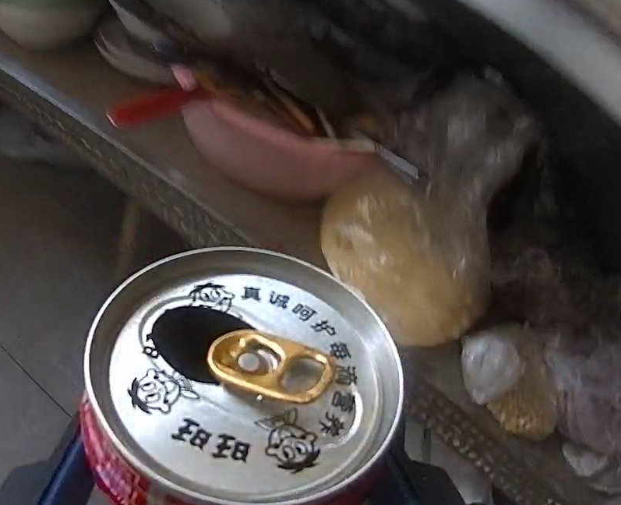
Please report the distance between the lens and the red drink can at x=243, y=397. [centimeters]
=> 8.8 cm
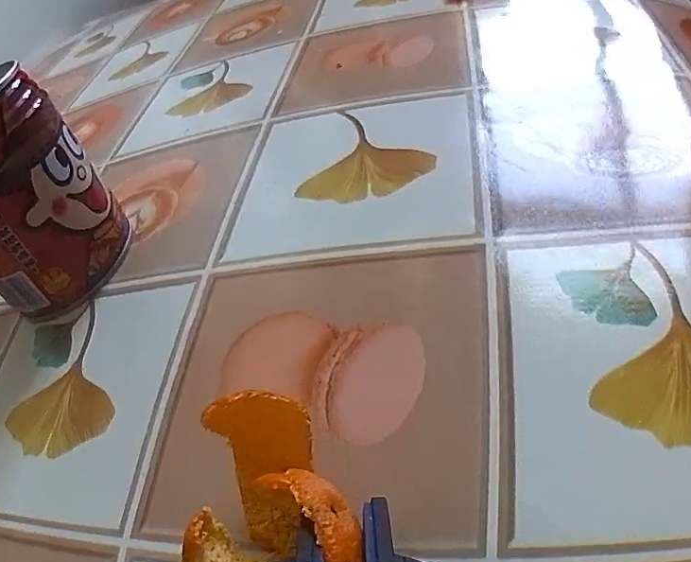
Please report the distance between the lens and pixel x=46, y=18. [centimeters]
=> 60.2 cm
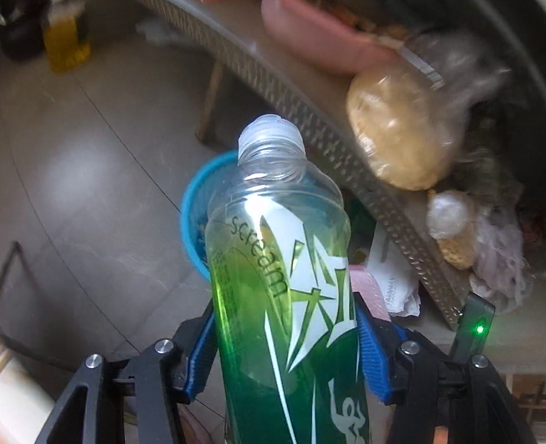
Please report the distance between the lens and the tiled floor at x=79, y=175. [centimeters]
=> 48.0 cm
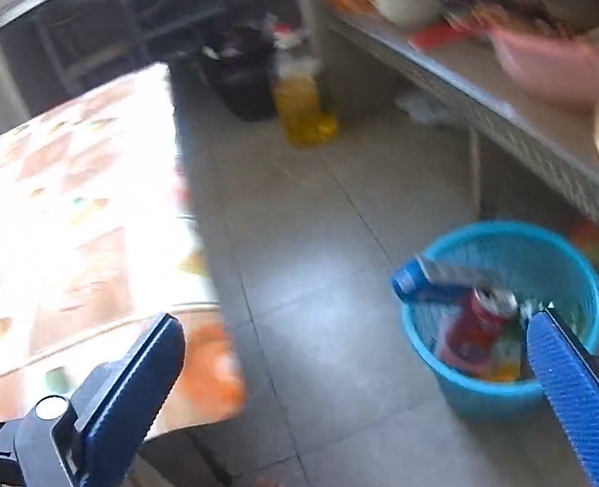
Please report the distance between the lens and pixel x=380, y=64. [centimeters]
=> 112.3 cm
